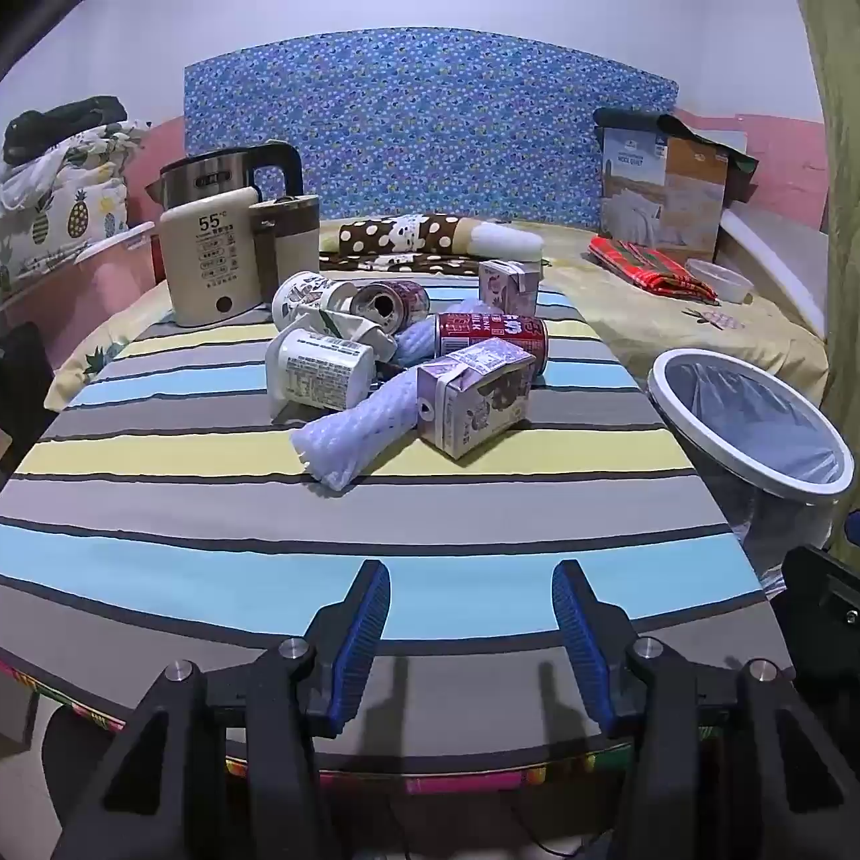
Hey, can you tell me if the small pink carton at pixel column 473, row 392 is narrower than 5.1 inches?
Yes.
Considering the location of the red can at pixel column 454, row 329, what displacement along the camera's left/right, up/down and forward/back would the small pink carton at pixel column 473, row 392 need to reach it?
Left 0.5 inches, then up 2.3 inches, then forward 2.6 inches.
